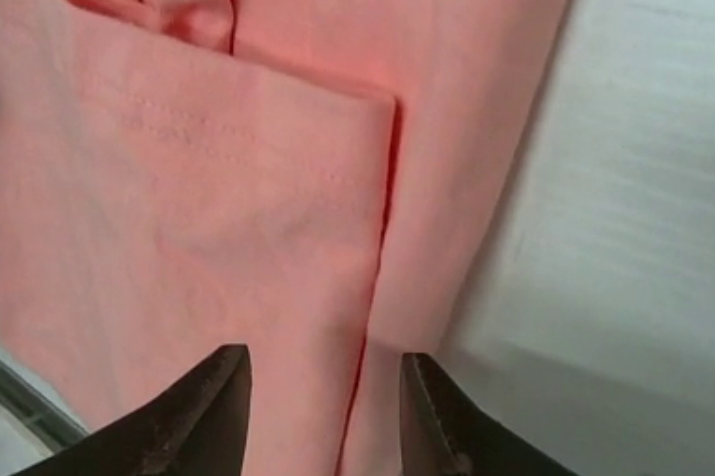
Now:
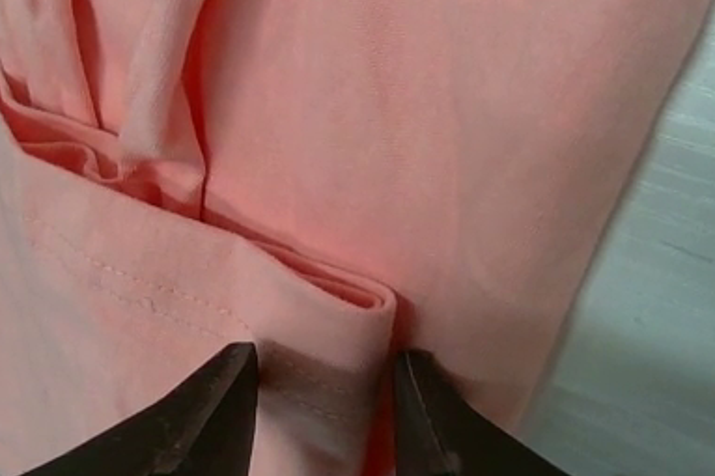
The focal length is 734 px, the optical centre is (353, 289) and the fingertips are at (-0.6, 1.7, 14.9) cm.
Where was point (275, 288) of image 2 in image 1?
[294, 101]
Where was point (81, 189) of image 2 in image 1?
[125, 33]
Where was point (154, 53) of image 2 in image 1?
out of view
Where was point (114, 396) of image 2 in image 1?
[152, 231]
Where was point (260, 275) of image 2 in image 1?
[281, 93]
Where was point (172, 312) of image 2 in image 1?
[204, 143]
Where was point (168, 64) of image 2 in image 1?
out of view
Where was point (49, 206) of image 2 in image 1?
[96, 55]
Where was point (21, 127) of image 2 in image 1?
out of view
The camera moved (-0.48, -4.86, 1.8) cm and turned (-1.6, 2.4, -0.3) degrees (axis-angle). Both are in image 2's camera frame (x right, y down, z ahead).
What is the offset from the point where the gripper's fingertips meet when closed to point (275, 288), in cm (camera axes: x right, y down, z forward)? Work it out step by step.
Match in image 1: (294, 101)
Lens distortion: small
Corrected for the turn = (294, 101) rotated by (1.6, -2.4, 0.3) degrees = (263, 78)
Shift in y = 78 − 288 = -210 px
Pixels from centre = 78 − 289 = -211 px
Depth = (focal length × move down − pixels from centre × move ahead) ÷ shift = (734 × (-4.86) − (-211) × 1.8) ÷ (-210) = (-3567.24 − (-379.8)) ÷ (-210) = -3187.44 ÷ (-210) = 15.2 cm
Right of the camera = (x − centre x) × depth ÷ focal length = (275 − 353) × 15.2 ÷ 734 = -1.6 cm
Down from the camera = (y − centre y) × depth ÷ focal length = (288 − 289) × 15.2 ÷ 734 = 0.0 cm
From the fingertips = (right, down, depth) − fingertips = (-1.6, 0.0, 15.2) − (-0.6, 1.7, 14.9) = (-1.0, -1.7, 0.3) cm
Between the fingers? maybe
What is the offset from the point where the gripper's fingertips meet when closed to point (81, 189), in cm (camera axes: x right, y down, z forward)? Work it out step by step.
Match in image 1: (125, 33)
Lens distortion: small
Corrected for the turn = (125, 33) rotated by (1.6, -2.4, 0.3) degrees = (90, 5)
Shift in y = 5 − 189 = -184 px
Pixels from centre = 5 − 289 = -284 px
Depth = (focal length × move down − pixels from centre × move ahead) ÷ shift = (734 × (-4.86) − (-284) × 1.8) ÷ (-184) = (-3567.24 − (-511.2)) ÷ (-184) = -3056.04 ÷ (-184) = 16.6 cm
Right of the camera = (x − centre x) × depth ÷ focal length = (81 − 353) × 16.6 ÷ 734 = -6.2 cm
Down from the camera = (y − centre y) × depth ÷ focal length = (189 − 289) × 16.6 ÷ 734 = -2.3 cm
From the fingertips = (right, down, depth) − fingertips = (-6.2, -2.3, 16.6) − (-0.6, 1.7, 14.9) = (-5.6, -4.0, 1.7) cm
Between the fingers? no
